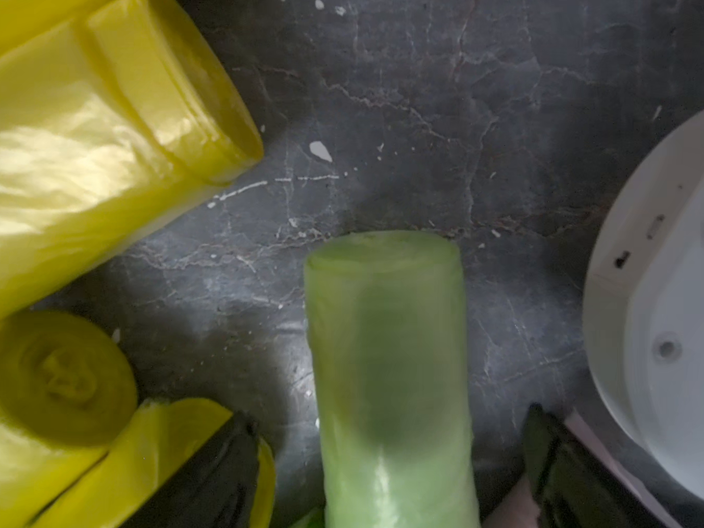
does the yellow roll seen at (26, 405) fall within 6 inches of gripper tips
yes
